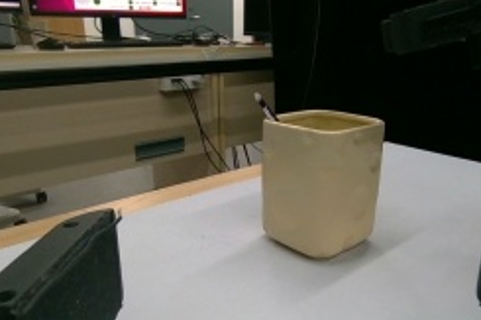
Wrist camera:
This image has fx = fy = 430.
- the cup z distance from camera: 31 cm
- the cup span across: 10 cm
